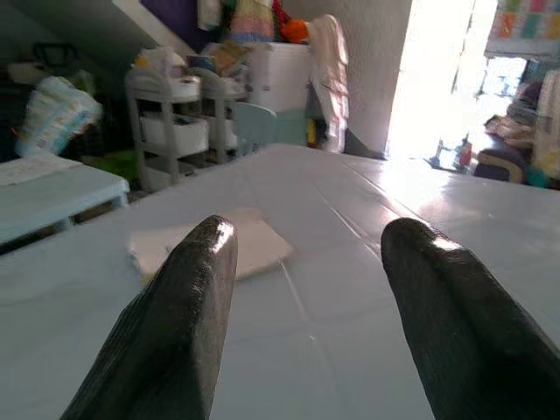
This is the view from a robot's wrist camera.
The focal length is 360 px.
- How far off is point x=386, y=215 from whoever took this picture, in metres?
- It's 0.505 metres away.
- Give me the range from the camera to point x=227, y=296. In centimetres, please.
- 8.9 centimetres, roughly.
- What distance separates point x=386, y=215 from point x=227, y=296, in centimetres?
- About 44.7 centimetres, straight-line.
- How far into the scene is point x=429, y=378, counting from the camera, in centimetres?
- It's roughly 7.3 centimetres from the lens.
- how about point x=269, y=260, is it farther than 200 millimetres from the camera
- yes
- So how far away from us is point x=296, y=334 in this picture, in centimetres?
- Its depth is about 28.1 centimetres.
